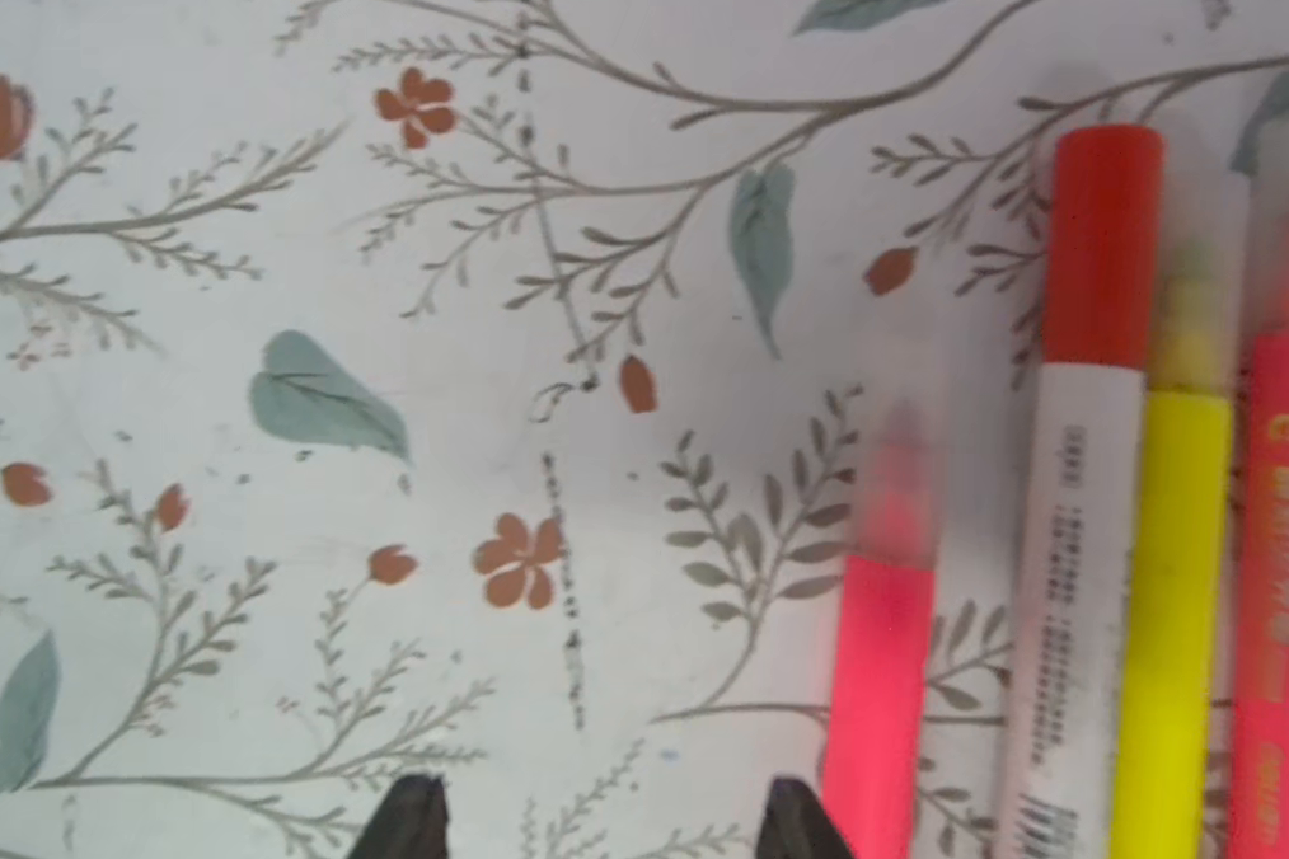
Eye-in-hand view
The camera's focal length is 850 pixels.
- Which way must the red-pink pen at [885, 587] move to reach the red pen cap at [1106, 168], left or right?
- right
- Tell me the move, in the camera's own directions (left/right, up/down, forward/back), that brings the red pen cap at [1106, 168] to where the yellow pen at [1182, 486] is. [millimetres]
- right by 11 mm; down by 50 mm; back by 3 mm
- In the image, to move the red pen cap at [1106, 168] to the red-pink pen at [885, 587], is the direction down or up?
- down
